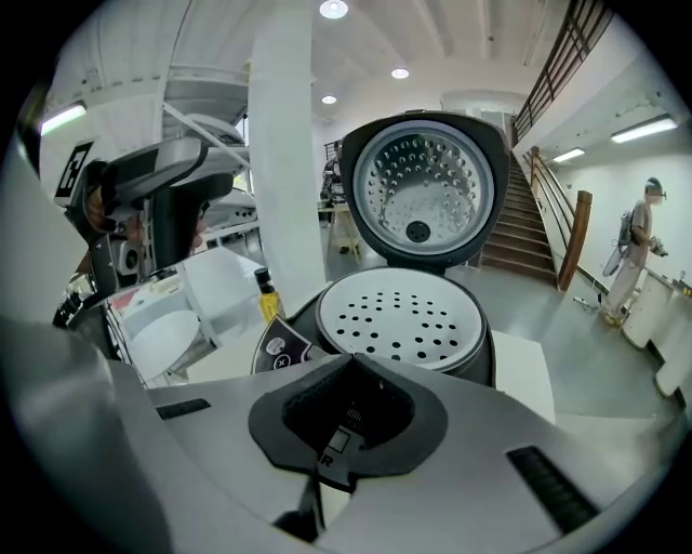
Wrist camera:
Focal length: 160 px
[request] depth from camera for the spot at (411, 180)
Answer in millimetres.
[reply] 267
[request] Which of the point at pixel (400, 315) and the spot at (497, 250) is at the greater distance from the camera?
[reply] spot at (497, 250)
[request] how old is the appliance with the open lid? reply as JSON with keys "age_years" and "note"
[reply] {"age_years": null, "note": "can't tell the appliance's age from a photo"}
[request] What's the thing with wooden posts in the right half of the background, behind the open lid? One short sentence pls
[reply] It's a staircase with a wooden railing.
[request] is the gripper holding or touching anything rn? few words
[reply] Doesn't look like it's holding anything.
